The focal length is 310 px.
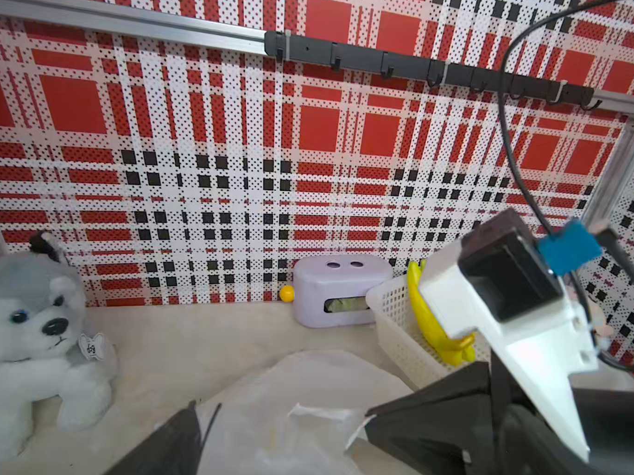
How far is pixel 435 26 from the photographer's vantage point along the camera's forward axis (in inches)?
19.95

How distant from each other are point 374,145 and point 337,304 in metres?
0.293

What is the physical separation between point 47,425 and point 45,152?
36.9 cm

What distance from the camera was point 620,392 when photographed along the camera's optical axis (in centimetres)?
13.3

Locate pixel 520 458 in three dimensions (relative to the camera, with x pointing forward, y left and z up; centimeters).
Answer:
(7.7, -5.5, -5.6)

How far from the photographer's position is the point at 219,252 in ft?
2.159

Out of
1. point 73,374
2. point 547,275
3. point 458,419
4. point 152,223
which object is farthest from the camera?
point 152,223

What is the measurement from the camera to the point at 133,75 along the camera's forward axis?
497 millimetres

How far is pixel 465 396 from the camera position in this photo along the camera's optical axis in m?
0.153

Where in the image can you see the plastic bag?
(297, 396)

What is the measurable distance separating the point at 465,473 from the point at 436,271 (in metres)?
0.115

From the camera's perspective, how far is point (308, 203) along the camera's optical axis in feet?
2.084

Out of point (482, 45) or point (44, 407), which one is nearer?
point (44, 407)

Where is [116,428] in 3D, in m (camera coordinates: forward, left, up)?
(0.437, 0.263, -0.238)

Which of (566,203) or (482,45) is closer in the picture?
(482,45)

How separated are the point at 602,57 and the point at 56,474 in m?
1.039

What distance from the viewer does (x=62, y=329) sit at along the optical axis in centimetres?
37.4

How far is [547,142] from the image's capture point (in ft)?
2.042
